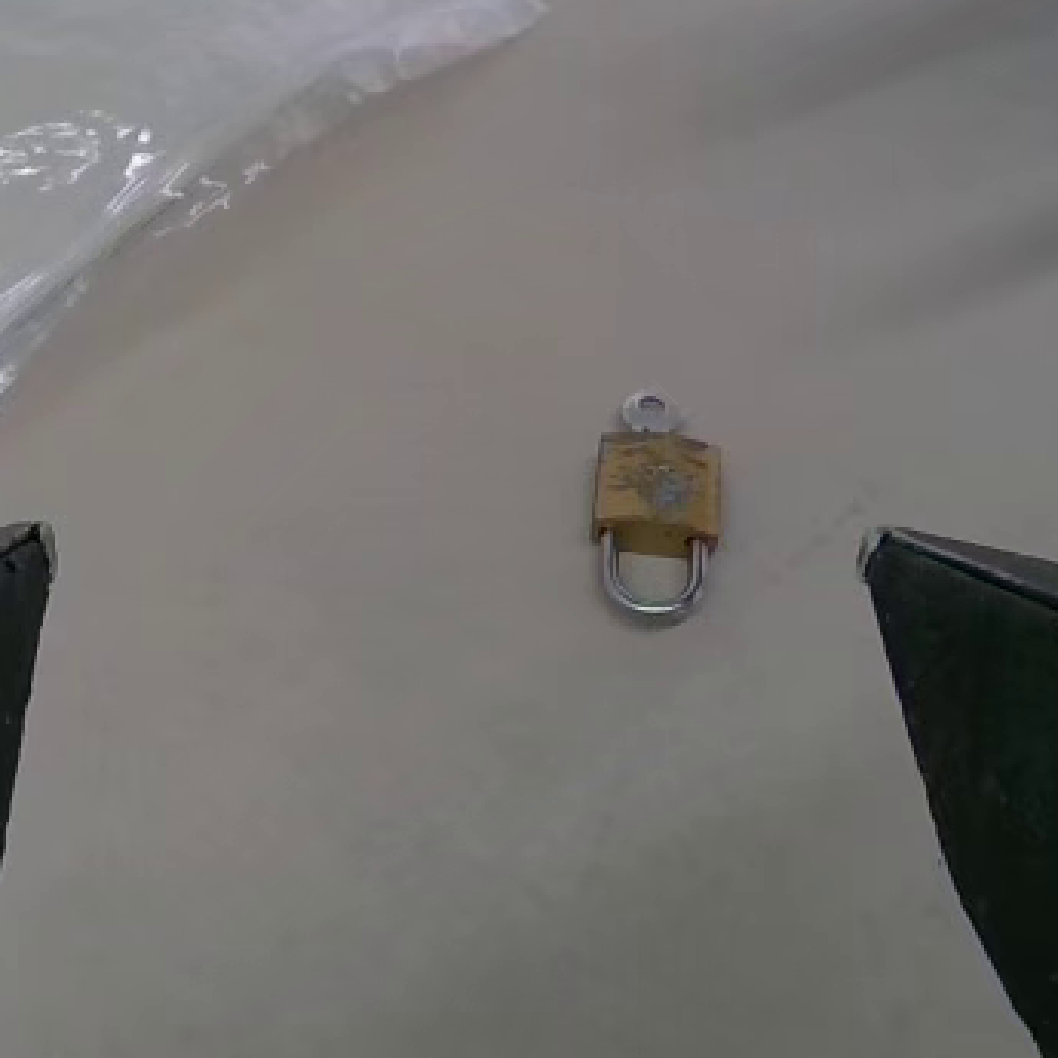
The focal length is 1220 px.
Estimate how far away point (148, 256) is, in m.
0.288
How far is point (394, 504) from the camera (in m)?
0.238
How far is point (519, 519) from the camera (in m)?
0.233
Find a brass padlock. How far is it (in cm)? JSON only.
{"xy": [657, 486], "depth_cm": 22.4}
